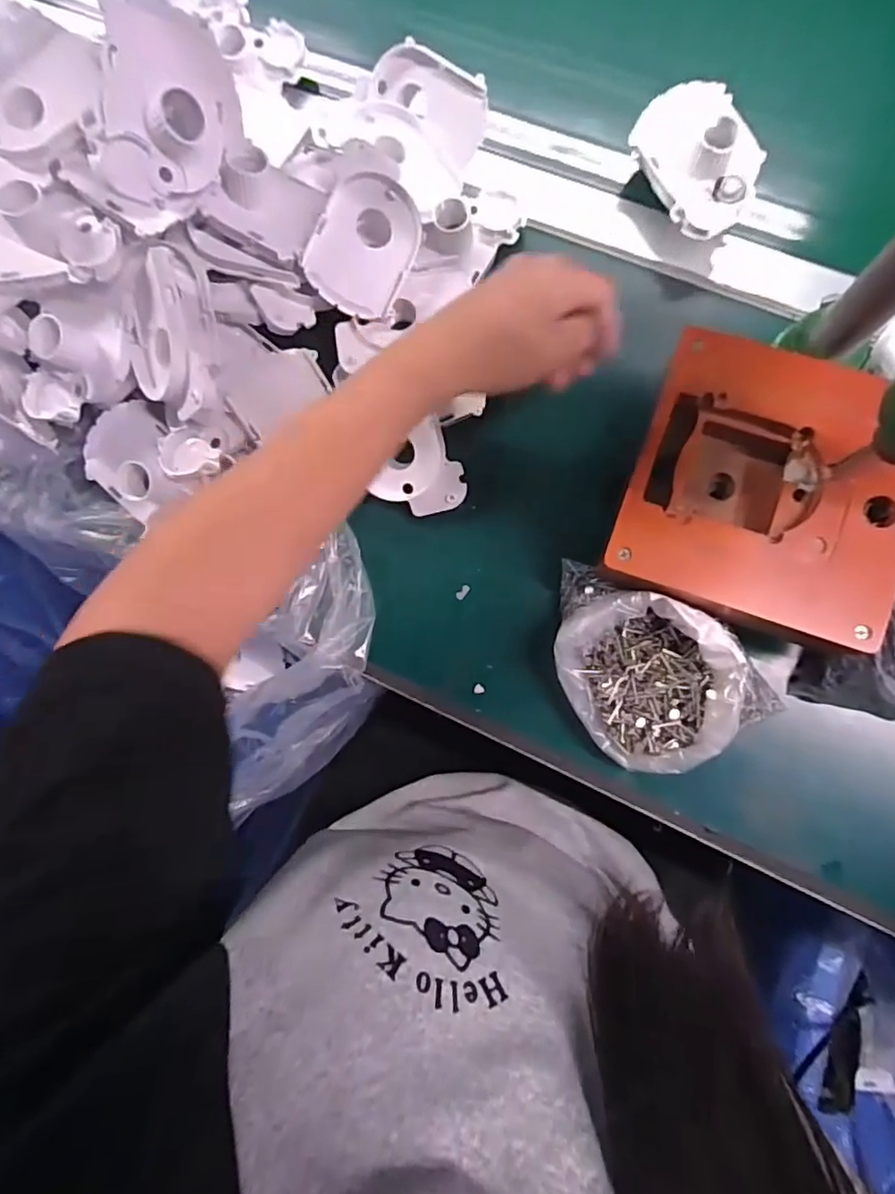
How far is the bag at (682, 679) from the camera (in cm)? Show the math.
Endpoints: (563, 560), (708, 761)
Actual size ≈ 15.4 cm
Size in the image = √((708 - 563)² + (761 - 560)²) = 248 px
Focal length ≈ 590 px
Depth = focal length × actual size / size in the image = 590 × 15.4 / 248 = 36.6 cm
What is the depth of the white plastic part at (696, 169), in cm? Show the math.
Endpoints: (663, 92), (738, 223)
Actual size ≈ 10.1 cm
Size in the image = √((738 - 663)² + (223 - 92)²) = 151 px
Depth = focal length × actual size / size in the image = 590 × 10.1 / 151 = 39.5 cm
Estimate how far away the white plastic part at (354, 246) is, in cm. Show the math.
Endpoints: (395, 182), (336, 309)
Actual size ≈ 9.4 cm
Size in the image = √((395 - 336)² + (309 - 182)²) = 140 px
Depth = focal length × actual size / size in the image = 590 × 9.4 / 140 = 39.6 cm
